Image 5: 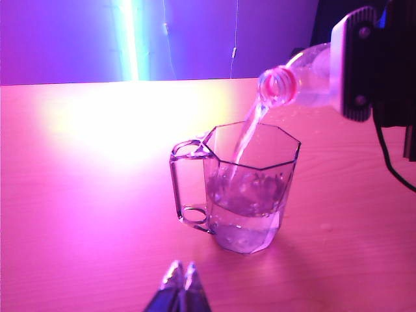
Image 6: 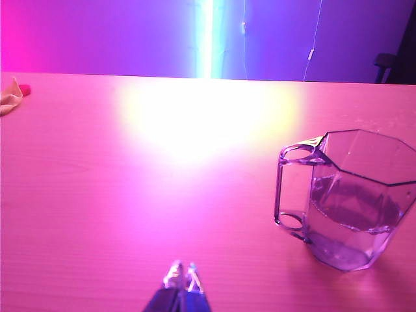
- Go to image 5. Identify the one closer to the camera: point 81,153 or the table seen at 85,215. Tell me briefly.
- That's the table seen at 85,215.
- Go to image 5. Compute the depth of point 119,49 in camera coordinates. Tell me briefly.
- Close to 1663mm.
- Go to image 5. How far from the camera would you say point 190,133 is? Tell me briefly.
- Roughly 482mm.
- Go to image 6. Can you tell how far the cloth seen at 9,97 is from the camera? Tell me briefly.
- Maybe 560mm.
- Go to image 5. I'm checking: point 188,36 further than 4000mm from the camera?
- No.
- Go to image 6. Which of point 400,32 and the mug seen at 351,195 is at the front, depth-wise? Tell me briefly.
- The mug seen at 351,195 sits closer.
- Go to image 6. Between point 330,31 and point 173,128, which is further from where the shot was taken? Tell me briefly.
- Point 330,31 sits farther back.
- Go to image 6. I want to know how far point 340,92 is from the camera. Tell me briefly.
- It's 654mm away.
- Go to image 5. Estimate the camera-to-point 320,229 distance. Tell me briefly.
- Maybe 306mm.
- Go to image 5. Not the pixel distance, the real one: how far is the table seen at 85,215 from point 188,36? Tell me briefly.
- My estimate is 1532mm.
